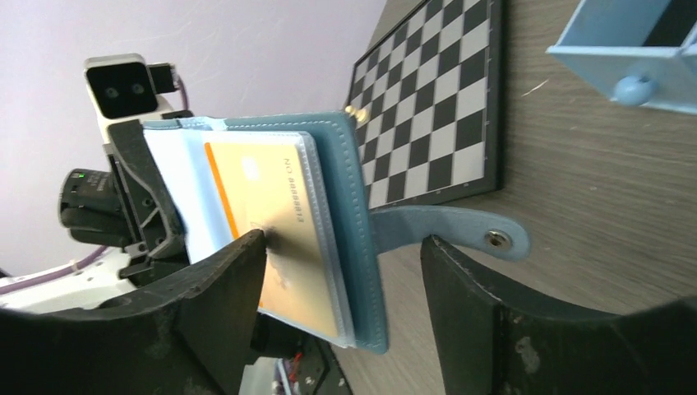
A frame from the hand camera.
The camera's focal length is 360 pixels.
[request] what is the distance from camera to pixel <574, 39> minus the distance to pixel <185, 191>
Roughly is fine.
[reply] 5cm.
[request] Could you estimate how far pixel <242, 336> is from the camera?
A: 7cm
B: 4cm
C: 11cm
[reply] C
[request] Is the camera closer to pixel <551, 78> than to pixel <668, 28>?
A: Yes
B: No
[reply] B
[request] Depth estimate for pixel <53, 30>, please.
A: 17cm
B: 56cm
C: 102cm
D: 31cm
[reply] B
[request] Taking depth into account, what's the distance between pixel <242, 336> and pixel <53, 30>?
A: 49cm
B: 98cm
C: 70cm
[reply] C
[request] Distance from pixel <574, 39> to pixel <185, 191>?
A: 41cm
B: 25cm
[reply] B
[request] Depth to pixel <618, 216>, please.
A: 16cm
B: 11cm
C: 7cm
D: 23cm
[reply] D
[request] what's the real distance pixel <551, 78> to pixel <618, 216>
A: 10cm
B: 14cm
[reply] B
